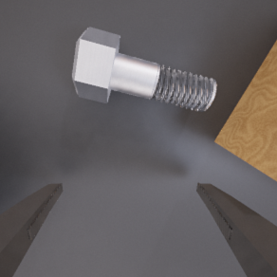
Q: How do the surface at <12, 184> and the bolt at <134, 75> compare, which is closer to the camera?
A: The bolt at <134, 75>.
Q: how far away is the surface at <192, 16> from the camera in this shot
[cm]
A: Around 11.5cm.
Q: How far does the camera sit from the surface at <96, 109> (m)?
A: Around 0.125m.
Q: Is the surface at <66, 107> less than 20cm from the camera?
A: Yes.
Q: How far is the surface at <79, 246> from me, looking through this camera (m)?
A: Around 0.155m.
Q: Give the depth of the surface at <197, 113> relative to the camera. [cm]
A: Around 13.1cm.
